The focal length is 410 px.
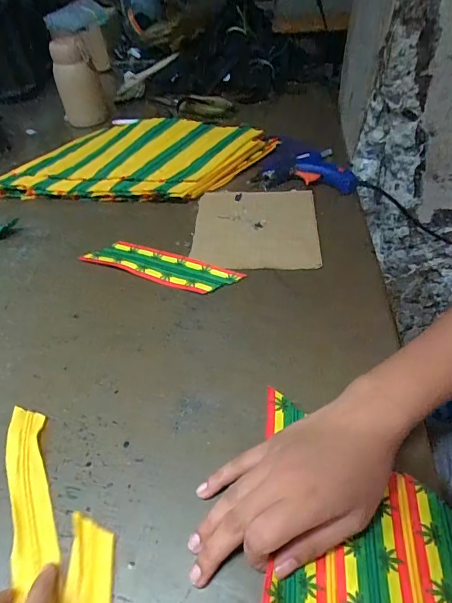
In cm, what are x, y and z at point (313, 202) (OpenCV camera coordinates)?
(12.0, -13.6, 56.0)

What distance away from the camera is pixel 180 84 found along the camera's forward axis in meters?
0.859

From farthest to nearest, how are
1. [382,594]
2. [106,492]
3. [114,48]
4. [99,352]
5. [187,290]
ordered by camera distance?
[114,48], [187,290], [99,352], [106,492], [382,594]

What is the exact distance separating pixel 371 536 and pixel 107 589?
178 mm

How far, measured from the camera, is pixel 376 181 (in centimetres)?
60.8

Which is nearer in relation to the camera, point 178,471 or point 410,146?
point 178,471

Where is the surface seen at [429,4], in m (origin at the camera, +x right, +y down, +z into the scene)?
(0.198, -0.289, 0.398)

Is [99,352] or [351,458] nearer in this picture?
[351,458]

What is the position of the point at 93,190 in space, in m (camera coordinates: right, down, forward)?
(-0.189, -0.159, 0.583)

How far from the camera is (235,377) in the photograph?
37.5 centimetres

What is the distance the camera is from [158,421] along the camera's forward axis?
0.348 m

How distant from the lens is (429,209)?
0.560 meters

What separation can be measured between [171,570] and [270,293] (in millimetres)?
270

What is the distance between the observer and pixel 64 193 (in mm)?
598

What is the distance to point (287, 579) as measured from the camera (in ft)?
0.860

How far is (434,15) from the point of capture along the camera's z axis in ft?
1.329

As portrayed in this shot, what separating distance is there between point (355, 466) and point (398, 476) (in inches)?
2.55

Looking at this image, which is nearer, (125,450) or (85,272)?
(125,450)

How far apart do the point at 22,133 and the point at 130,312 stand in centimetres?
58.2

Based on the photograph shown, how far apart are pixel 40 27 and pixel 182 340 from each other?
0.789 metres

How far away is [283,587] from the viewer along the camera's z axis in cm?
25.9

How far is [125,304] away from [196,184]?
0.217m

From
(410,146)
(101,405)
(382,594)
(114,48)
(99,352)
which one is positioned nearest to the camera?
(382,594)
